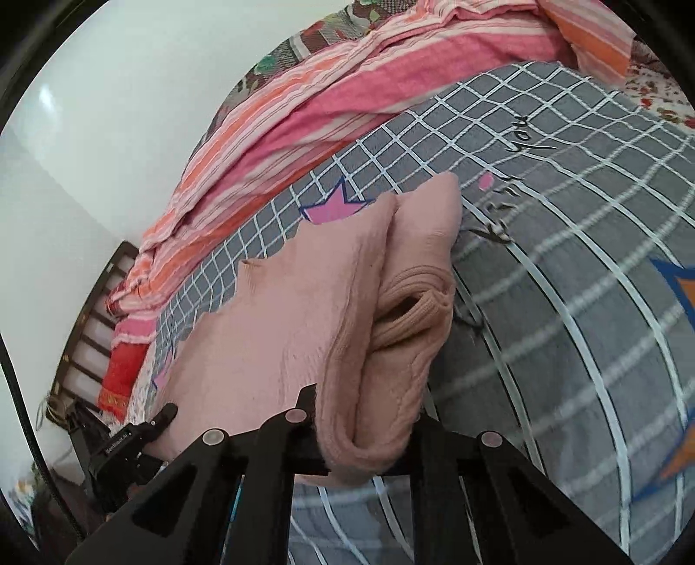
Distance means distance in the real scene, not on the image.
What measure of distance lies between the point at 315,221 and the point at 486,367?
0.294 meters

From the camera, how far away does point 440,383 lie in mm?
128

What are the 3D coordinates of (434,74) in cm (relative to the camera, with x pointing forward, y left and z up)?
(27.5, -11.8, 32.1)

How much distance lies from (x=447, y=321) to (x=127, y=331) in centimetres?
113.3

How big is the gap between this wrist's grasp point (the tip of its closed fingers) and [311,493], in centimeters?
9.7

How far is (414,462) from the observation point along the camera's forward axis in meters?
0.067

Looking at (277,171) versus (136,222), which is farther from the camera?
(136,222)

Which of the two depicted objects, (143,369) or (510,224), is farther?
(143,369)

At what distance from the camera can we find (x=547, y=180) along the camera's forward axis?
14.5 centimetres

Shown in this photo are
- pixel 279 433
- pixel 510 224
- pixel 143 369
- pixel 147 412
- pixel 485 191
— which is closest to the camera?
pixel 279 433

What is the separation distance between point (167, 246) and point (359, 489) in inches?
28.31

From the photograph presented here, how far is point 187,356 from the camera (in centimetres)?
27.2

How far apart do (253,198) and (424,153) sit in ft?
1.101

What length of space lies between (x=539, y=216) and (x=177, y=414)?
387mm

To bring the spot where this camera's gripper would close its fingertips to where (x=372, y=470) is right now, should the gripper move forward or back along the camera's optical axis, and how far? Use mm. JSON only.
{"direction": "back", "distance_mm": 60}

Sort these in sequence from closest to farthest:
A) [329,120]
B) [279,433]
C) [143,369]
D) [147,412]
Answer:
[279,433] < [329,120] < [147,412] < [143,369]

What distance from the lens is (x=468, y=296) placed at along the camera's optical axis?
144 millimetres

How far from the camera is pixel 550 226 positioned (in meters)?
0.127

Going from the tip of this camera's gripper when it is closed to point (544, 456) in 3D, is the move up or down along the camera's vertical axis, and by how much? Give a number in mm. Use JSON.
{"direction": "down", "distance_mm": 34}

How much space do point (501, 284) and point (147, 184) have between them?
3.767 feet

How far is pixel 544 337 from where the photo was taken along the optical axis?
4.08 inches

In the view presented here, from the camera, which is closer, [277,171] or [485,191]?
[485,191]

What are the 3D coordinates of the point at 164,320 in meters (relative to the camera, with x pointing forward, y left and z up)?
(0.567, 0.483, -0.061)

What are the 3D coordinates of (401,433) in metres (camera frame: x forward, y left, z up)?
(0.078, -0.016, -0.044)

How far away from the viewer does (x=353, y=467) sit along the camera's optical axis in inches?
2.69

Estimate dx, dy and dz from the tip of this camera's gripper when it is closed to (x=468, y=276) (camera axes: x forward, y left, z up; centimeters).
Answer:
(2.2, -6.9, 4.9)

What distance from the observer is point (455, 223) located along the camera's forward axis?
0.141 meters
